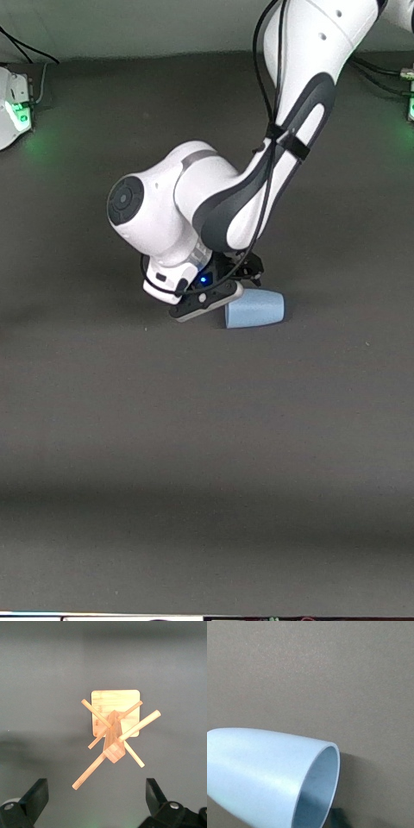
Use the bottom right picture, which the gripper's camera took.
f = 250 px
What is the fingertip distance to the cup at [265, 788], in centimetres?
Close to 3.5 cm.
